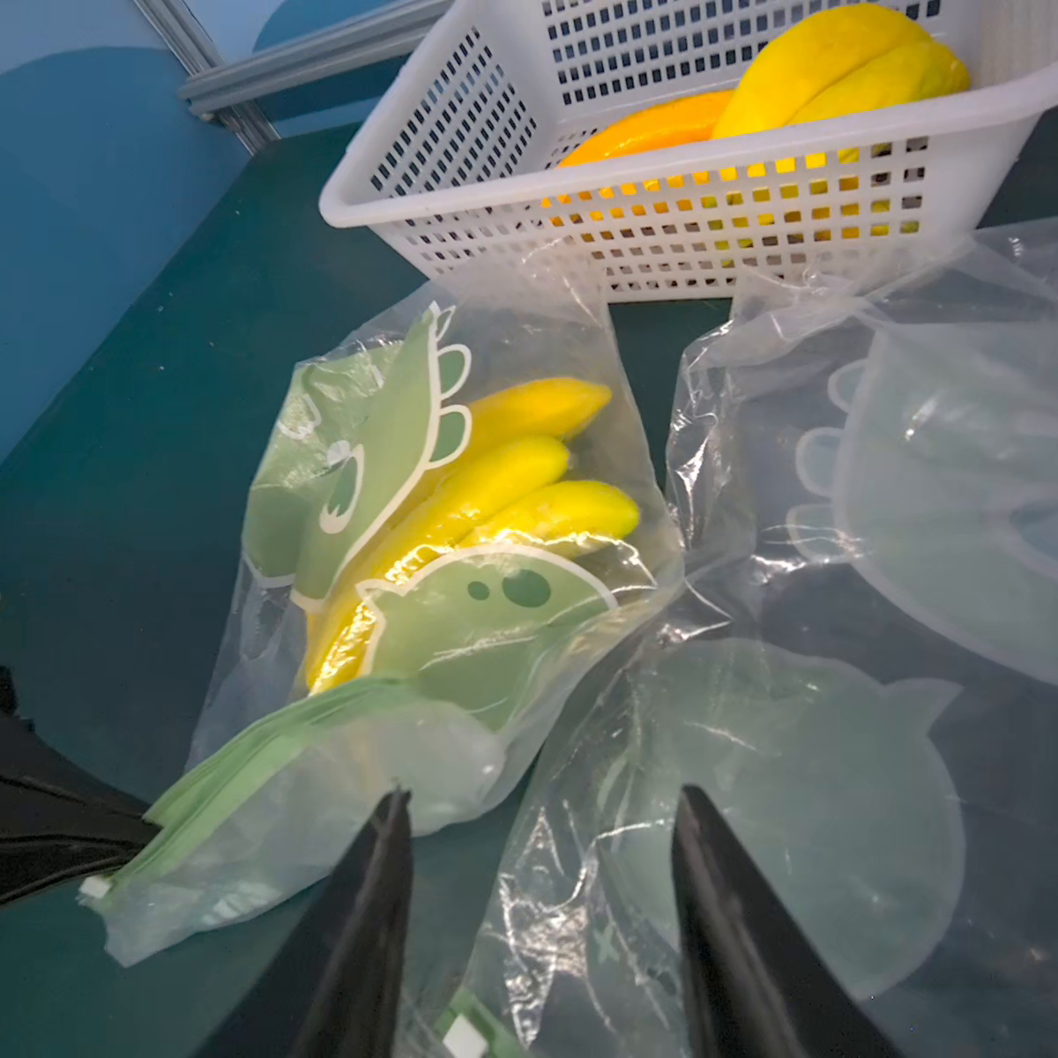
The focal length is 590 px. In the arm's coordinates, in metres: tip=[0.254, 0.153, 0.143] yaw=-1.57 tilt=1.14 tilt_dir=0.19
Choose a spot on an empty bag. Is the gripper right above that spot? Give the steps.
Empty bag: at (1055, 513)
Going straight down, the gripper lands at: (683, 916)
Offset right in the image ≈ 0.149 m
Offset up in the image ≈ 0.111 m
Image right, in the arm's axes = (cos(yaw), sin(yaw)) = (cos(-1.57), sin(-1.57)) = (0.001, -1.000)
Image up, in the arm's axes = (-sin(yaw), cos(yaw)) = (1.000, 0.001)
Move = offset right · image right + offset up · image up = 0.149 · (0.001, -1.000) + 0.111 · (1.000, 0.001) = (0.111, -0.149) m
Target = tip + move = (0.254, 0.153) + (0.111, -0.149) = (0.365, 0.004) m
Distance to move = √(0.111² + (-0.149)²) = 0.186 m
Lined up (within 0.02 m)? 0.186 ≥ 0.02, so no
